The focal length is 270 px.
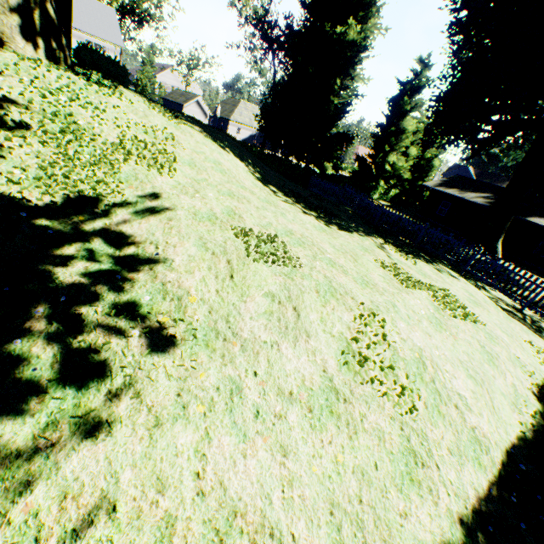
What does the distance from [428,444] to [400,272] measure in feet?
16.3

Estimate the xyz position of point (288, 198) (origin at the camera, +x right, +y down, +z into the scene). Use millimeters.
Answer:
(620, -2752, 10180)

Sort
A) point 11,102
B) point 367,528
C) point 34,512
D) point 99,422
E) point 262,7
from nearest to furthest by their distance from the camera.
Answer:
point 34,512 < point 99,422 < point 367,528 < point 11,102 < point 262,7

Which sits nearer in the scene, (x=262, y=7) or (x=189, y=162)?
(x=189, y=162)

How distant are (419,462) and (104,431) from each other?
13.8 feet

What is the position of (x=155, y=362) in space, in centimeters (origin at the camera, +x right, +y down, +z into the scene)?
(-141, 110, 330)

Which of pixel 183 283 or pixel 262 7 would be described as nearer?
pixel 183 283

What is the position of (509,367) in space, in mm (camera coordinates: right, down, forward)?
(5725, 2304, 6555)

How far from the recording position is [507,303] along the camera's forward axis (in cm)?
1213

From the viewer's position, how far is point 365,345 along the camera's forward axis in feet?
15.3

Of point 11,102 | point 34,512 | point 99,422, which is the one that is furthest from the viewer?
point 11,102

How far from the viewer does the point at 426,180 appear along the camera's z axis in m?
45.0

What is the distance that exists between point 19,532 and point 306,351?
11.2ft

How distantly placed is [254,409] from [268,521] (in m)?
1.07

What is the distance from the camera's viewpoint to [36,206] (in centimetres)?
442

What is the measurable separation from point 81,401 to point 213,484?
1.63 metres

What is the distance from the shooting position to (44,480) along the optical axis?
2.40m

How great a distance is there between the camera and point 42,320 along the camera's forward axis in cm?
318

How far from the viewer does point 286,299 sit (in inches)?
180

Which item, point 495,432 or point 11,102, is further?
point 11,102

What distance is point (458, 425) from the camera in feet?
15.3

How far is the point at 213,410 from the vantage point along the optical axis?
3.19m

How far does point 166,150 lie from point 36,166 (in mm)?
3180
